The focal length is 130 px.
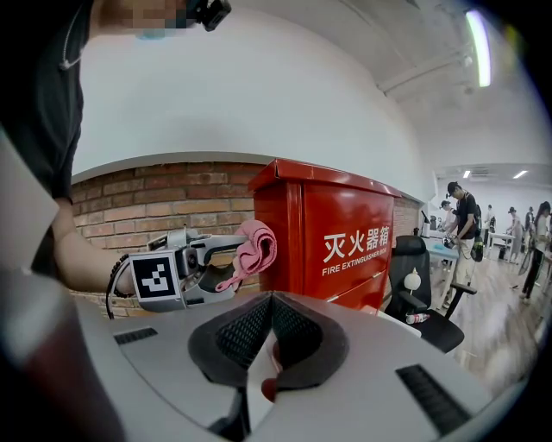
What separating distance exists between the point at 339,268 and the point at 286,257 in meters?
0.101

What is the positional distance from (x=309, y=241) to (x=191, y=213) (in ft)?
1.620

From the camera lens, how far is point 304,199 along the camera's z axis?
168 millimetres

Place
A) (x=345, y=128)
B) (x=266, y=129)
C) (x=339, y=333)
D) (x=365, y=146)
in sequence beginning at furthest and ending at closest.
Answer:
1. (x=365, y=146)
2. (x=345, y=128)
3. (x=266, y=129)
4. (x=339, y=333)

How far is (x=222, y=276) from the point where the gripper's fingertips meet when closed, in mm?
107

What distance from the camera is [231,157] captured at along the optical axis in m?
0.431

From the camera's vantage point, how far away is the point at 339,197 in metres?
0.189

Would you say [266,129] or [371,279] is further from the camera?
[266,129]

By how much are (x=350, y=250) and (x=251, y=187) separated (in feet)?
0.770

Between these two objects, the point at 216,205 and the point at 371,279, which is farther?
the point at 216,205

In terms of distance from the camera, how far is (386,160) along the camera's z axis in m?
0.791

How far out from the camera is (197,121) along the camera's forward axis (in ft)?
1.077

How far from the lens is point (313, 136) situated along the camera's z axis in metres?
0.501

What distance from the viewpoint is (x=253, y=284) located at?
599 millimetres

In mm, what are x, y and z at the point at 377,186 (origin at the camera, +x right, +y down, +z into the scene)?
(209, -82, 217)

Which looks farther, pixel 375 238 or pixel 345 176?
pixel 375 238

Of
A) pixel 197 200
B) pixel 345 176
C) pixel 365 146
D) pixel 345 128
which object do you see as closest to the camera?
pixel 345 176

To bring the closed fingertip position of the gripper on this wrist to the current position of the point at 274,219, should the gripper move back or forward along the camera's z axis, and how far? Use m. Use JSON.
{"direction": "forward", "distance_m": 0.091}

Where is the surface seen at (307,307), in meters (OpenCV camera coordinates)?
(0.023, 0.056, 0.080)

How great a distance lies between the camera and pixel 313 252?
0.589 ft

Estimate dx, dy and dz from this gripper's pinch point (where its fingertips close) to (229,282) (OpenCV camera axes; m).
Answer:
(-0.048, 0.018, 0.047)

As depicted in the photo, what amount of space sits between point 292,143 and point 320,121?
23.7 cm

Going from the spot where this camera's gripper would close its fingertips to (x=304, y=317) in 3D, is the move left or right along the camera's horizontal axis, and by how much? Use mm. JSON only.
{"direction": "right", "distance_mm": 26}

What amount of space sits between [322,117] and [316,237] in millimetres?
671

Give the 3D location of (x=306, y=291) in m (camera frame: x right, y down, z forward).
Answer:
(0.049, 0.097, 0.181)

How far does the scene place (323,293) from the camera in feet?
0.640
